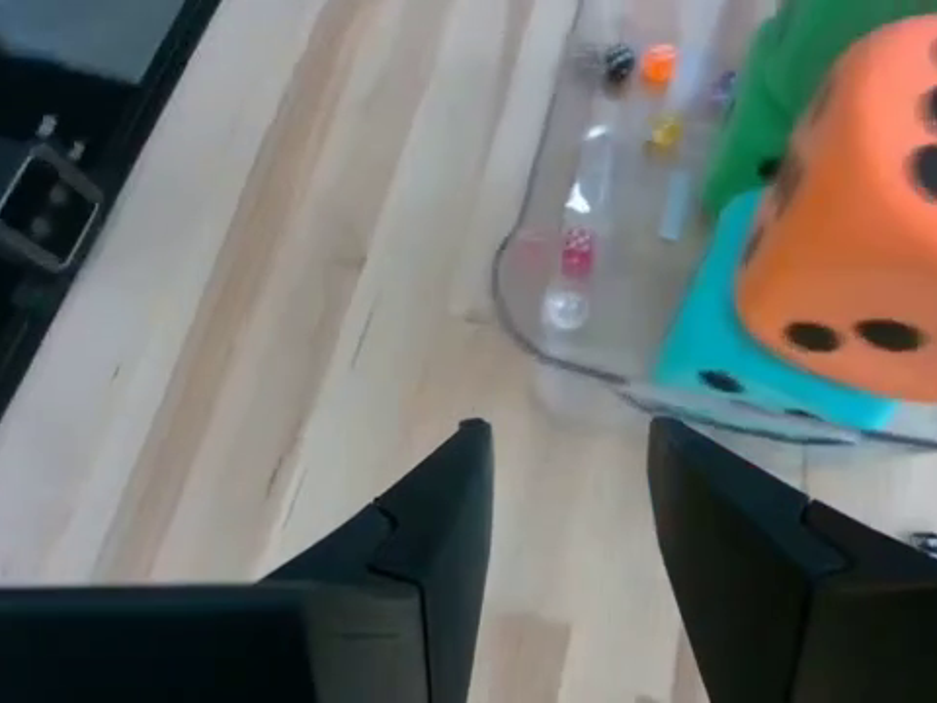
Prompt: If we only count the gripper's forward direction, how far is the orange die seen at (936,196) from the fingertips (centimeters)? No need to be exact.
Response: I'd say 5 cm.

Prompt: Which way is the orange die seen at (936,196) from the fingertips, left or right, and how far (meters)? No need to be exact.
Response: 0.08 m to the right or so.

